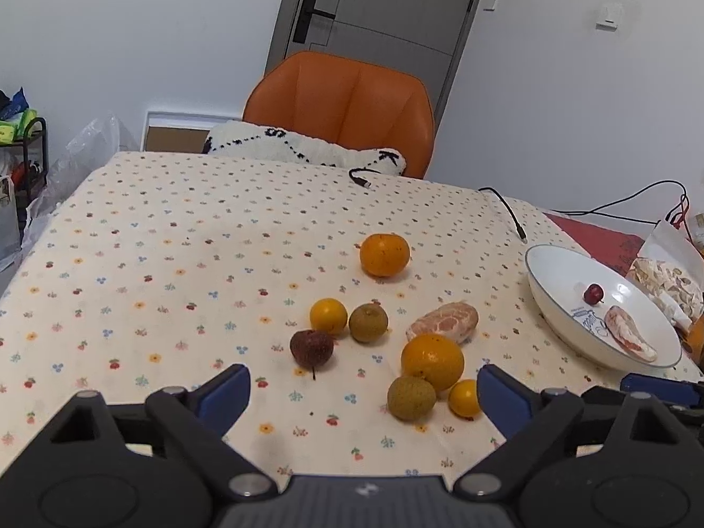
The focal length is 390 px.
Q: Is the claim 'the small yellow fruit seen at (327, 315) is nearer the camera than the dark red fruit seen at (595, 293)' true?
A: Yes.
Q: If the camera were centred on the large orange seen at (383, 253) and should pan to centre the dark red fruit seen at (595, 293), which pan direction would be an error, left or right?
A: Left.
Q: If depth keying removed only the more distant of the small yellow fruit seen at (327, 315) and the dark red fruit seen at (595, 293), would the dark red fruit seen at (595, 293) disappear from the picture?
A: Yes.
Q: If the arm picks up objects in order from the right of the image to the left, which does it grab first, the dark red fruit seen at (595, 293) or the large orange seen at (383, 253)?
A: The dark red fruit.
